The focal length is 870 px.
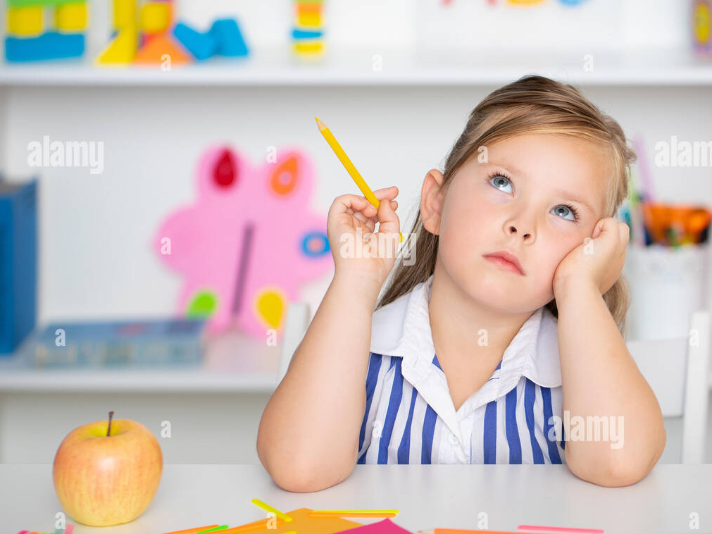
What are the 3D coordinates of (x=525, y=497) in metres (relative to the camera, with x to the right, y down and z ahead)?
(0.15, 0.20, 0.75)

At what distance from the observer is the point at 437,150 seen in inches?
70.7

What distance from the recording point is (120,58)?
1.60m

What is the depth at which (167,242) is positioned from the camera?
5.95ft

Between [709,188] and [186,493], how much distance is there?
1.38 metres

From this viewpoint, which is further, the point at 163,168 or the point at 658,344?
the point at 163,168

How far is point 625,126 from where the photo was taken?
177 centimetres

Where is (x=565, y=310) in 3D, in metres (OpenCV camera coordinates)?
(0.21, 0.04, 0.89)

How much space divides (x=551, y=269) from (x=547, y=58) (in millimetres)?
802

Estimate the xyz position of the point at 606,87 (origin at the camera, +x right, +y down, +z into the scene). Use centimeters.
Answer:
(50, -36, 172)

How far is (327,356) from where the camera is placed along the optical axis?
846 millimetres

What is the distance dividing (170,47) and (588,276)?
100 centimetres

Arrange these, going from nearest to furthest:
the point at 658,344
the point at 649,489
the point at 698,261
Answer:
the point at 649,489
the point at 658,344
the point at 698,261

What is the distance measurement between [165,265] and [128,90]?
365mm

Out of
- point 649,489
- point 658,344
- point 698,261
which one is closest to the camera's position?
point 649,489

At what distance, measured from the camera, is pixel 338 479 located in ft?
2.62

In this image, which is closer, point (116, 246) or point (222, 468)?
point (222, 468)

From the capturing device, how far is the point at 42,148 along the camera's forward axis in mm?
1799

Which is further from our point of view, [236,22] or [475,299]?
[236,22]

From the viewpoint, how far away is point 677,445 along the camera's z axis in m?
1.62

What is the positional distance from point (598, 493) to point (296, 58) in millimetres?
1103

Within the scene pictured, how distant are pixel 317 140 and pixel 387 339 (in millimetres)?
853

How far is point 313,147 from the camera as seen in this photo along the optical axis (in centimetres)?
180
